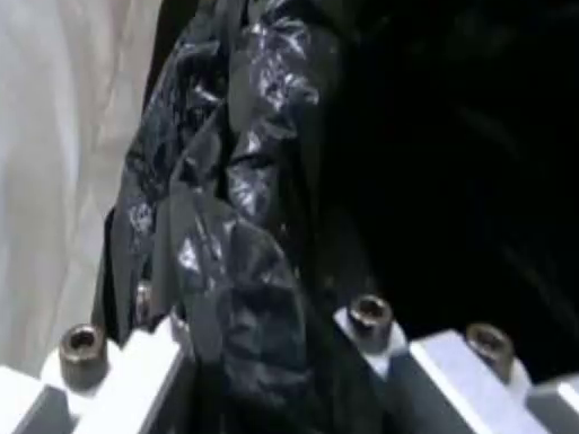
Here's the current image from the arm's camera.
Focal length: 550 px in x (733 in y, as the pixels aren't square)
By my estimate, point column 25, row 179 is 261 mm from the camera.
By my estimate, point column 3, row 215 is 244 mm from the camera.
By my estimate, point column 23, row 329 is 250 mm from the camera.
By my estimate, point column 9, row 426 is 75 mm from the camera.
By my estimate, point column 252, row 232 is 94 mm from the camera.
